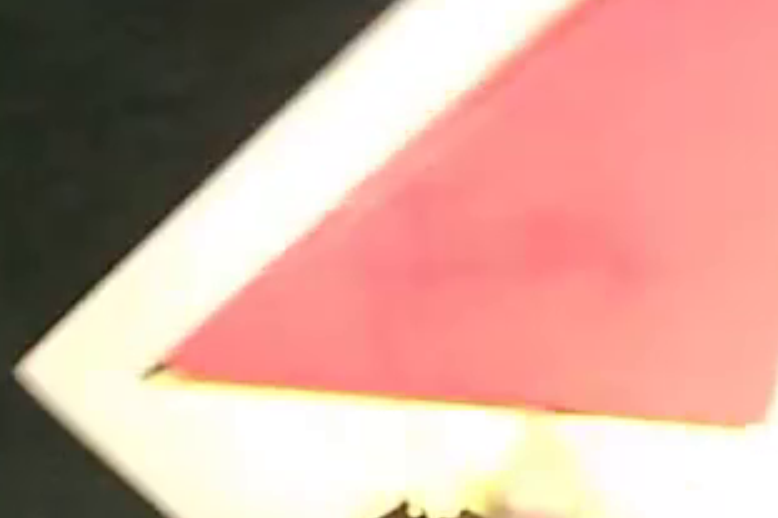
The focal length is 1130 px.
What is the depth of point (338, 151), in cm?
11.7
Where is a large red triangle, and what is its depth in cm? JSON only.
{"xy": [576, 211], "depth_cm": 11.9}
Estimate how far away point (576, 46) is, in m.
0.112
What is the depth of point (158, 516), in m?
0.140
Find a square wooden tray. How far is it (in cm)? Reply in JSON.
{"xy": [203, 451], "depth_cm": 13.4}
